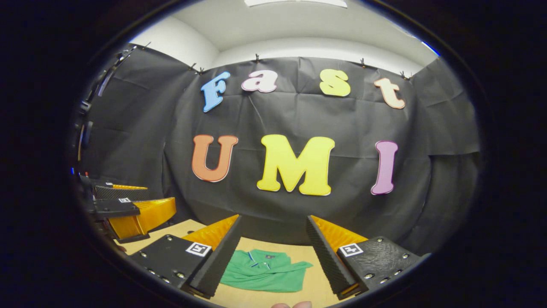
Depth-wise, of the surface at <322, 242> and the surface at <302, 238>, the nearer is the surface at <322, 242>.
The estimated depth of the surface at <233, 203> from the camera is 0.657 metres.
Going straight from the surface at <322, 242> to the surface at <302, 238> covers 0.639 metres.
